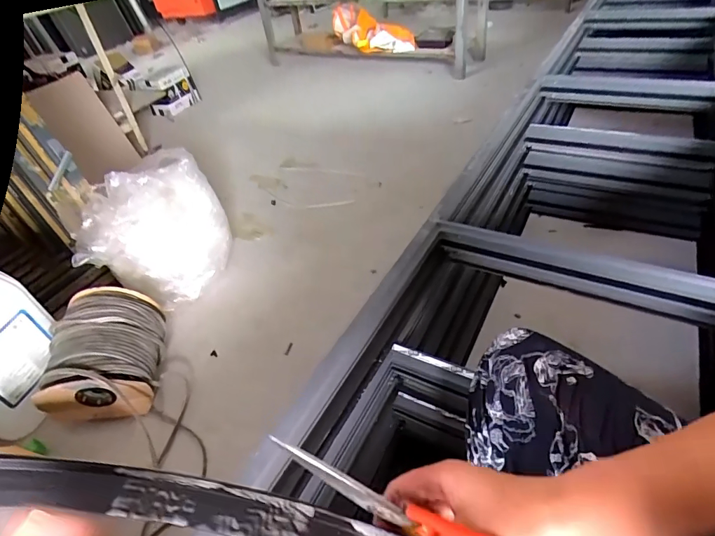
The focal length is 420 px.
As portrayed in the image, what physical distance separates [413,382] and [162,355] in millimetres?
803

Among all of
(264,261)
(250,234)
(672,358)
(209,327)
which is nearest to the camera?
(672,358)

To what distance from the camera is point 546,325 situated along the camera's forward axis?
1166mm

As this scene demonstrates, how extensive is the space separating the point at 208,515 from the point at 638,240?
1519 mm

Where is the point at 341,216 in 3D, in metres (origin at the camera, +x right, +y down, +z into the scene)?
(-0.067, -0.209, 1.707)

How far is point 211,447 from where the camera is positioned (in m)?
1.064

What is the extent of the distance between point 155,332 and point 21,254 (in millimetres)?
1106

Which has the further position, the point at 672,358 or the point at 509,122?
the point at 509,122

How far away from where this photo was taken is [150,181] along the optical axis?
127.7 cm

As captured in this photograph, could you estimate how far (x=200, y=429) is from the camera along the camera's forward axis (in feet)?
3.579

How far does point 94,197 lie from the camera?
1320mm

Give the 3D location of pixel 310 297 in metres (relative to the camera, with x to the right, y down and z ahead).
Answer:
(-0.153, 0.094, 1.366)

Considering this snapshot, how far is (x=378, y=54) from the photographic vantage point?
262.2 centimetres

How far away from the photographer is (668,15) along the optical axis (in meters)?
1.932

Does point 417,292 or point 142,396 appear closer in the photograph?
point 417,292

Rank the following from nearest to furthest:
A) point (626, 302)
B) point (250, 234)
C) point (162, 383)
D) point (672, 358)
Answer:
1. point (626, 302)
2. point (672, 358)
3. point (162, 383)
4. point (250, 234)

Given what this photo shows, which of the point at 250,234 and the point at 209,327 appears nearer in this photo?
the point at 209,327

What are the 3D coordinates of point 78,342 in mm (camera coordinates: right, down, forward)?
(-667, 178, 1007)

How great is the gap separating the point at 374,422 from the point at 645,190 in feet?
3.772

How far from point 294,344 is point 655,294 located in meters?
0.904

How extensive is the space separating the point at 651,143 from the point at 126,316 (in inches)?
61.03

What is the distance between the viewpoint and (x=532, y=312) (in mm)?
1181

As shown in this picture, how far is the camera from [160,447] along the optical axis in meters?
1.021
